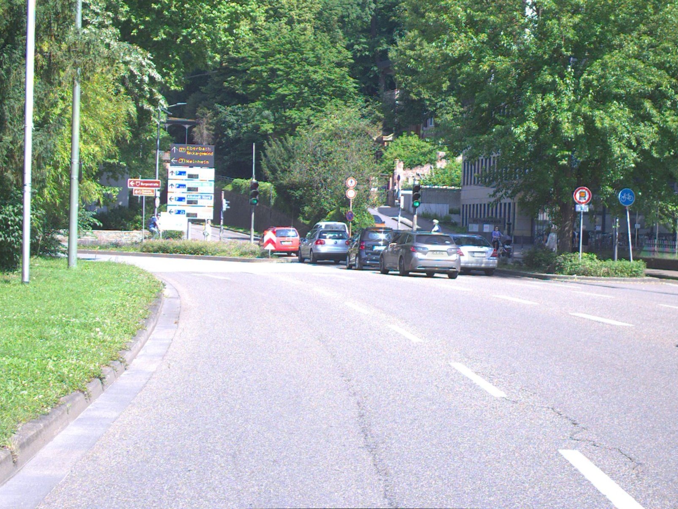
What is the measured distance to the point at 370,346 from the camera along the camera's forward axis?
58.2 feet

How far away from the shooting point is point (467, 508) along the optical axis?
785 centimetres

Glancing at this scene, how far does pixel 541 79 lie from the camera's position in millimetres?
49162

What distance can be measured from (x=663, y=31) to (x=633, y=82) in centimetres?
476

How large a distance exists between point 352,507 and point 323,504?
0.53 feet

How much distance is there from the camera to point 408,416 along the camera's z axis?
37.5 ft

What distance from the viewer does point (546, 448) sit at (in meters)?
9.93

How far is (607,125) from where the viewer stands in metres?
48.9

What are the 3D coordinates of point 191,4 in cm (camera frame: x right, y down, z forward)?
(-809, -1362, 7990)

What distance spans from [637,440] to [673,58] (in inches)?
1556

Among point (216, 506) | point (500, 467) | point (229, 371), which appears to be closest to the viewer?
point (216, 506)

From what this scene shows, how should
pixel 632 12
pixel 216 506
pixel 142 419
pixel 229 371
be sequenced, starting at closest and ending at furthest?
pixel 216 506, pixel 142 419, pixel 229 371, pixel 632 12

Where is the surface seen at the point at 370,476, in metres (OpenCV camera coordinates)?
(0.19, 1.34, 8.85)

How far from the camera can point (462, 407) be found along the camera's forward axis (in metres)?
12.1

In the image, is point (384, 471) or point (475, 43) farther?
point (475, 43)

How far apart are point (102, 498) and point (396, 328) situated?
1288 centimetres

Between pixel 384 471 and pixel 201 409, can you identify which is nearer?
pixel 384 471

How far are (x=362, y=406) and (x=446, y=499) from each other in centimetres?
398

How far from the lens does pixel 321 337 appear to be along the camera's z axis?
750 inches

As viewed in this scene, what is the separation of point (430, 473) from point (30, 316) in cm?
1089

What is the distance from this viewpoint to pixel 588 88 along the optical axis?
48.6m

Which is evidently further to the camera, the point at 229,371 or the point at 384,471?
the point at 229,371

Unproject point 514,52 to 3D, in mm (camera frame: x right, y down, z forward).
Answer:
(6186, -7074, 51210)
